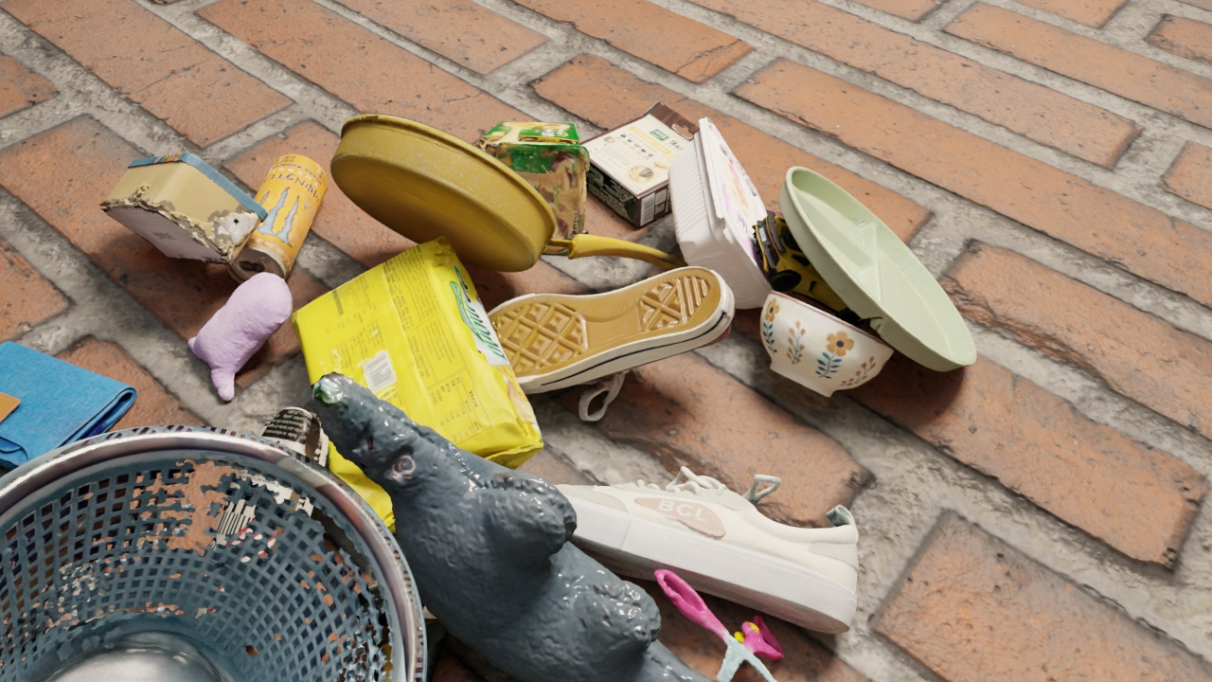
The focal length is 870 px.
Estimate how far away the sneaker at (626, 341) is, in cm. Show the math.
Opposite edges: (501, 348), (734, 308)
Real size parallel to the image plane ≈ 19.8 cm
Size in pixels = √((734 − 501)² + (348 − 308)²) = 236 px
Depth = focal length × real size / size in pixels = 870 × 19.8 / 236 = 73.0 cm
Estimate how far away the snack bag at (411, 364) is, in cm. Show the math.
Opposite edges: (407, 249), (516, 467)
Real size parallel to the image plane ≈ 19.2 cm
Size in pixels = √((516 − 407)² + (467 − 249)²) = 244 px
Depth = focal length × real size / size in pixels = 870 × 19.2 / 244 = 68.5 cm
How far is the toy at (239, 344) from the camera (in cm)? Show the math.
Opposite edges: (284, 279), (212, 382)
Real size parallel to the image plane ≈ 10.7 cm
Size in pixels = √((284 − 212)² + (382 − 279)²) = 126 px
Depth = focal length × real size / size in pixels = 870 × 10.7 / 126 = 73.9 cm
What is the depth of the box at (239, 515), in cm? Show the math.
Opposite edges: (292, 406), (221, 546)
Real size parallel to the image plane ≈ 10.9 cm
Size in pixels = √((292 − 221)² + (546 − 406)²) = 157 px
Depth = focal length × real size / size in pixels = 870 × 10.9 / 157 = 60.4 cm
